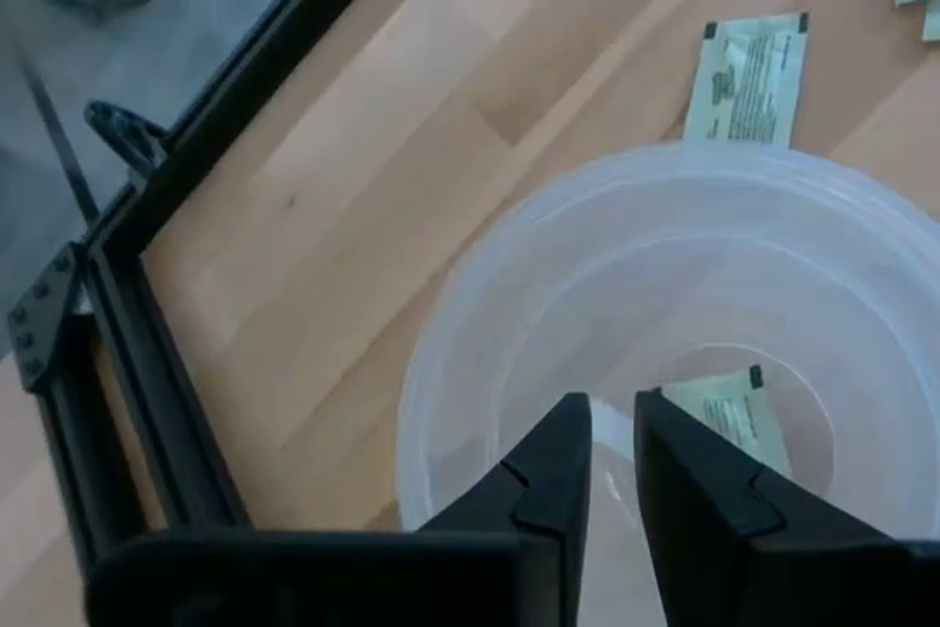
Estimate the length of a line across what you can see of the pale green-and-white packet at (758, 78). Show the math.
Real size: about 3.5 cm
Edge pixels: (699, 70), (799, 84)
Size in pixels = sqrt((799 - 699)^2 + (84 - 70)^2) = 101 px
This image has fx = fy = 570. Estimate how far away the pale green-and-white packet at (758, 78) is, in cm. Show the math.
Depth = focal length * real size / size in pixels = 570 * 3.5 / 101 = 19.8 cm
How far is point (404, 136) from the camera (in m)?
0.25
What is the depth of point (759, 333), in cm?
16.6
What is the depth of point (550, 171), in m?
0.22
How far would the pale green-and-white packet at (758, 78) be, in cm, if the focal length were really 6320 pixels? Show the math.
Depth = focal length * real size / size in pixels = 6320 * 3.5 / 101 = 219.0 cm
